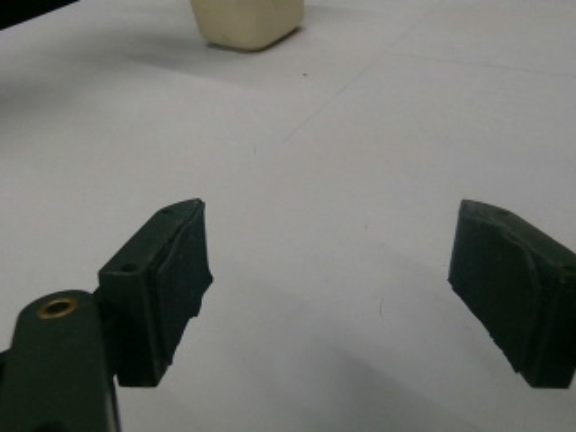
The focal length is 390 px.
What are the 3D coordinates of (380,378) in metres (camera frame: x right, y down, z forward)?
(0.031, 0.053, 0.127)

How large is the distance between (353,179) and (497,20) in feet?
0.76

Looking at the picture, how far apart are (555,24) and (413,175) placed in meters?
0.22

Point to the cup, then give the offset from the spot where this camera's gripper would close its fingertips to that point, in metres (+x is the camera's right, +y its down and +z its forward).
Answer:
[249, 24], offset (-0.043, -0.163, 0.202)

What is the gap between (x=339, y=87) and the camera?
0.890 feet

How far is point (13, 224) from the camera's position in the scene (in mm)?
214

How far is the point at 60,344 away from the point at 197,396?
3.25 inches

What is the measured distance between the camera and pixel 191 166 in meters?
0.23

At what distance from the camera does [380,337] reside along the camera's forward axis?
0.450ft

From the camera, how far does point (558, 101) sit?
222 millimetres

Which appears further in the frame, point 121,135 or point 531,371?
point 121,135

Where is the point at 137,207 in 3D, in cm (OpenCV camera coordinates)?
(-7.9, -0.4, 20.8)

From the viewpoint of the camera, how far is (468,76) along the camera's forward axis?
0.26m

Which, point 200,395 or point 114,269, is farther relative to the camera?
point 200,395

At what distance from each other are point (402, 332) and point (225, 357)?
0.06 m

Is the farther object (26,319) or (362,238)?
(362,238)

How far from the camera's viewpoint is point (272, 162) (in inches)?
8.62

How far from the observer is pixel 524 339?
75mm
